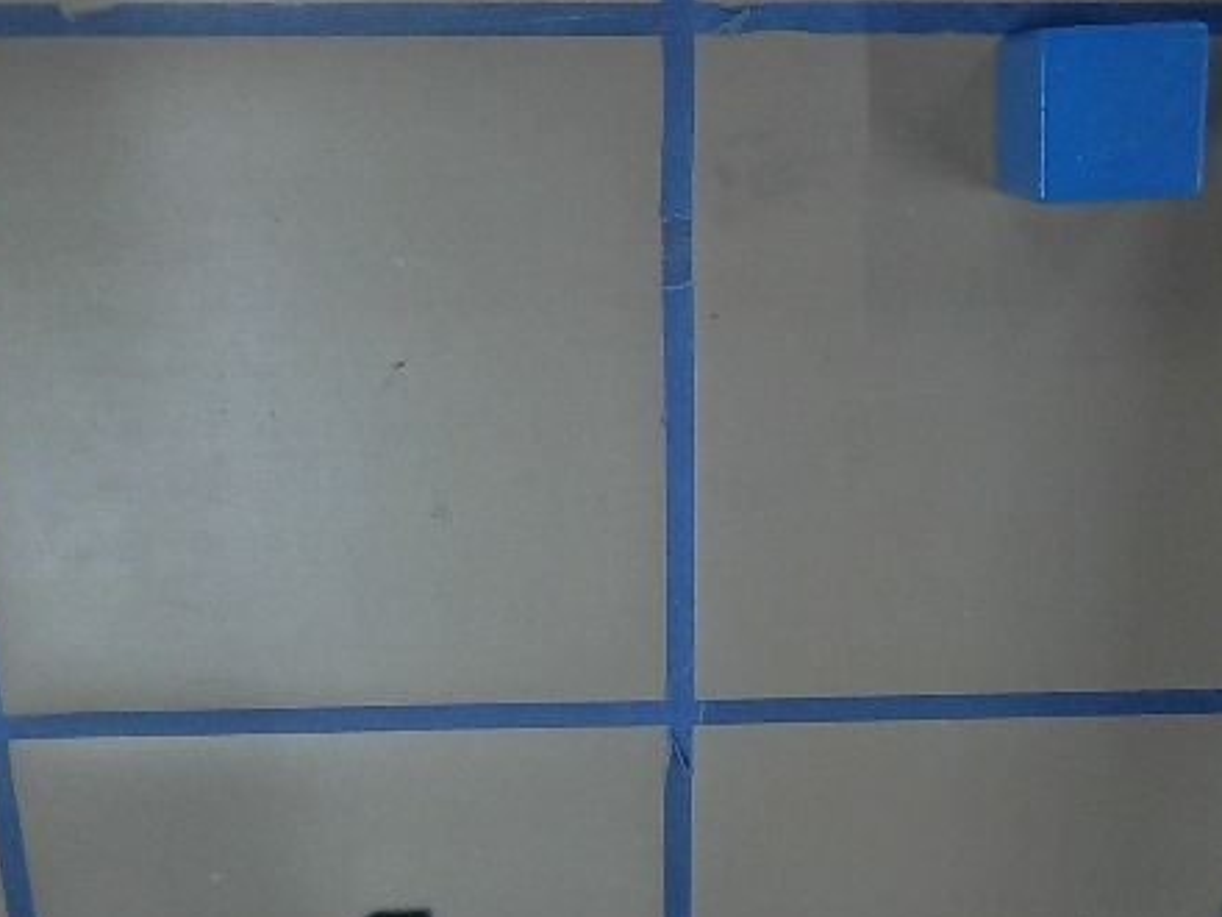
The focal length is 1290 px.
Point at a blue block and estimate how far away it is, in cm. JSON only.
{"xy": [1098, 104], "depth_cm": 37.3}
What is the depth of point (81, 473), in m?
0.438
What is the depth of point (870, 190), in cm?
42.5
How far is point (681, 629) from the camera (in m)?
0.464
